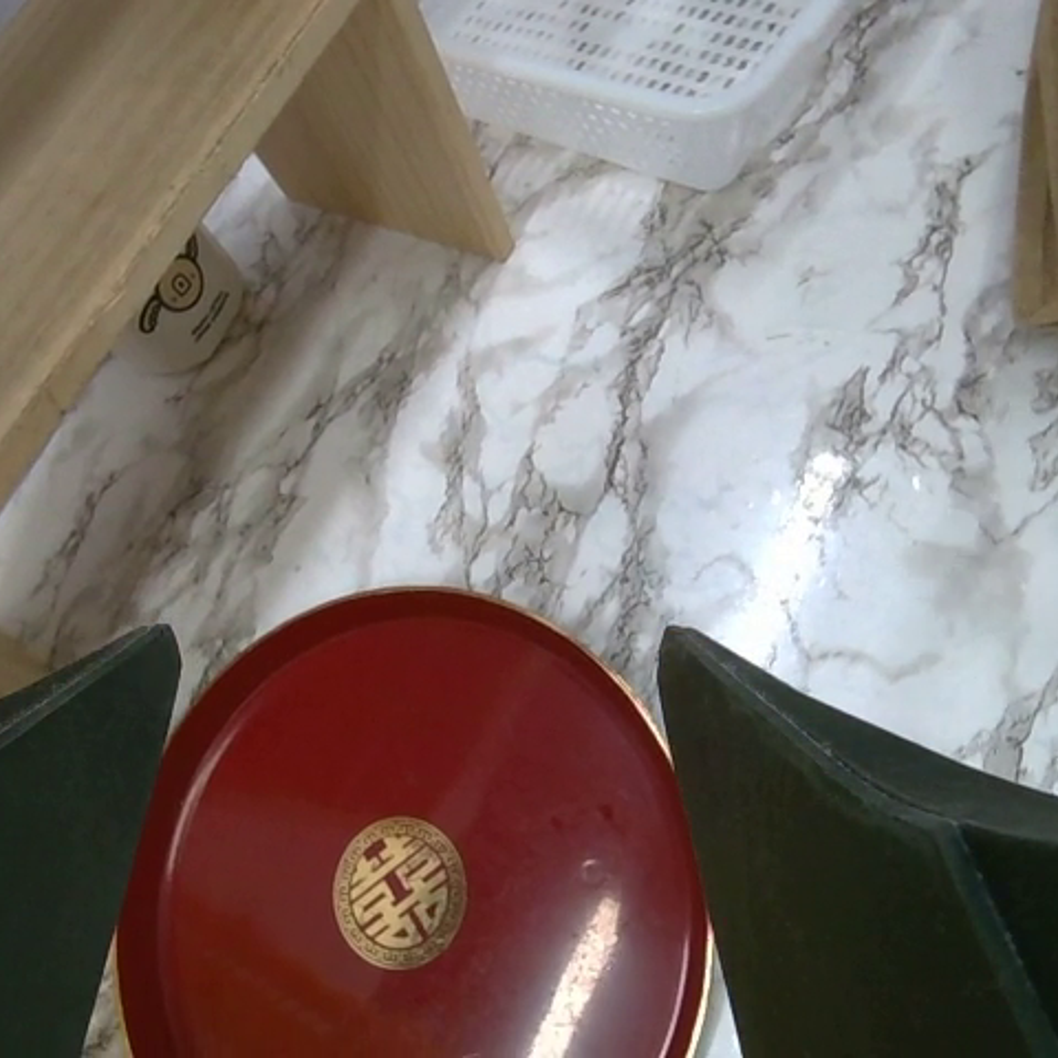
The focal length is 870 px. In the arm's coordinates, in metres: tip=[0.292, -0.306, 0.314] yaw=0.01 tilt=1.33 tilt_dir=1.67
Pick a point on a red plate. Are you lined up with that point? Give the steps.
Red plate: at (413, 849)
Spot straight below the gripper: (643, 835)
Gap right in the image: about -0.115 m
Gap up in the image: about -0.002 m
Image right, in the arm's axes = (cos(yaw), sin(yaw)) = (cos(0.01), sin(0.01)) = (1.000, 0.010)
Image up, in the arm's axes = (-sin(yaw), cos(yaw)) = (-0.010, 1.000)
Move = gap right * image right + gap up * image up = -0.115 * (1.000, 0.010) + (-0.002) * (-0.010, 1.000) = (-0.115, -0.003) m
Target = tip + move = (0.292, -0.306) + (-0.115, -0.003) = (0.177, -0.309) m
Length of the move = sqrt((-0.115)^2 + (-0.003)^2) = 0.115 m
Lined up (within 0.02 m)? 0.115 >= 0.02, so no
